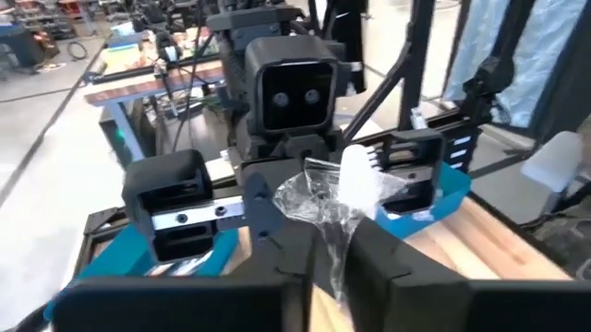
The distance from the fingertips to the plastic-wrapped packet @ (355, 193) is 1.6 cm.
